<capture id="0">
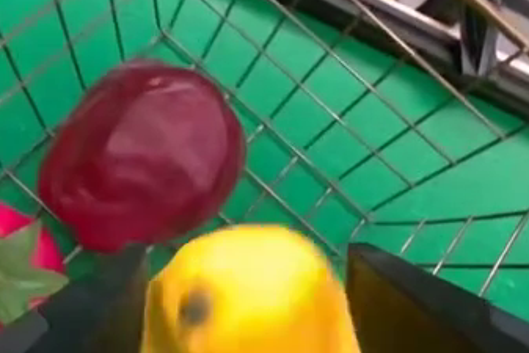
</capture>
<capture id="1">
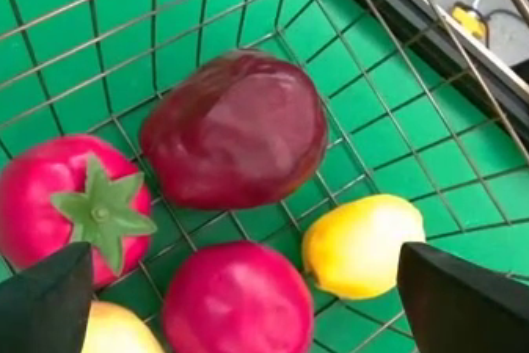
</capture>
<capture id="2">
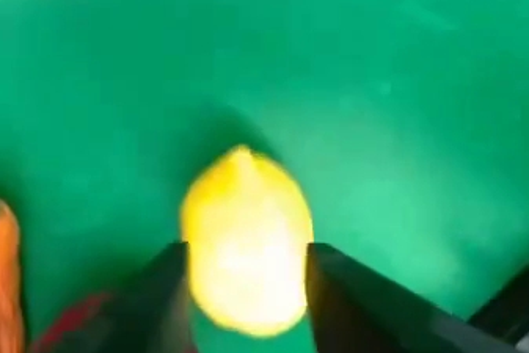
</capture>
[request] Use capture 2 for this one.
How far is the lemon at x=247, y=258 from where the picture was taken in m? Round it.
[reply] The camera is separated from the lemon at x=247, y=258 by 0.16 meters.
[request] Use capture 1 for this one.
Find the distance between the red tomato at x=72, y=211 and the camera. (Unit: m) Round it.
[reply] In camera coordinates, the red tomato at x=72, y=211 has a depth of 0.20 meters.
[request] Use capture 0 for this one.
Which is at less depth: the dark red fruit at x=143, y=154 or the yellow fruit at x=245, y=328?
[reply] Between the dark red fruit at x=143, y=154 and the yellow fruit at x=245, y=328, the lens is nearest to the yellow fruit.
